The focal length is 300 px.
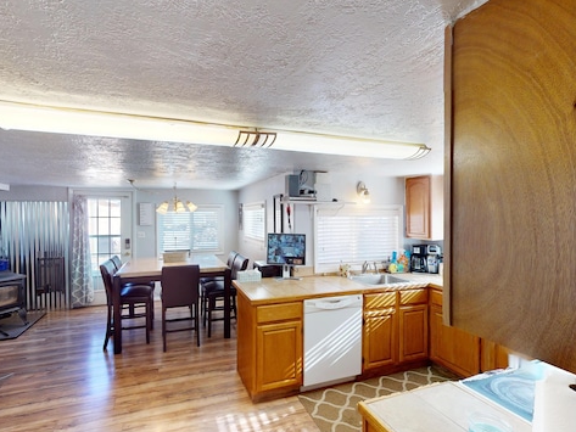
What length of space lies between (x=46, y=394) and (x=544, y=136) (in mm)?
3620

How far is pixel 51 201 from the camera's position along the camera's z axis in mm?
4768

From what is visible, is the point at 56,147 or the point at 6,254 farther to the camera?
the point at 6,254

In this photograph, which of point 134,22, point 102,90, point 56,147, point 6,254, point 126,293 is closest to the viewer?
point 134,22

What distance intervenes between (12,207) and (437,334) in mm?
6189

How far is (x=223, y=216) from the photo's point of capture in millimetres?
5962

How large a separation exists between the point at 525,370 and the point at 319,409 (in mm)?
1557

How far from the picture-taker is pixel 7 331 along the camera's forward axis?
380 cm

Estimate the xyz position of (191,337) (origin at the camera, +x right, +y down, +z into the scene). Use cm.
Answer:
(-126, 157, 384)

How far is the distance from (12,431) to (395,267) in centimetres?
387

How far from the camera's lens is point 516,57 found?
0.59 metres

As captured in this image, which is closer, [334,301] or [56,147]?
[56,147]

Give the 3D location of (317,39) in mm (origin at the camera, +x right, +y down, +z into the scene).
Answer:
(83, -526, 918)

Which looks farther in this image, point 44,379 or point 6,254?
point 6,254

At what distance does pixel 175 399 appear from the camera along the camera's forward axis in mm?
2500

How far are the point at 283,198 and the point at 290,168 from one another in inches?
13.9

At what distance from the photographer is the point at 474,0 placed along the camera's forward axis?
0.74 meters

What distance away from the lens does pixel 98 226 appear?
16.8 ft

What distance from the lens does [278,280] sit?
128 inches

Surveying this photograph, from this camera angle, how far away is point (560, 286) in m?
0.52

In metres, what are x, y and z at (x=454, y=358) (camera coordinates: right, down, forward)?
(1.55, 1.34, 2.98)

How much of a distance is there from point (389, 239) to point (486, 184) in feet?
11.7

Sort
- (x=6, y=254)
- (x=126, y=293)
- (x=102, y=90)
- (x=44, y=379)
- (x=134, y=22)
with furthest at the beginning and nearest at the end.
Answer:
(x=6, y=254)
(x=126, y=293)
(x=44, y=379)
(x=102, y=90)
(x=134, y=22)
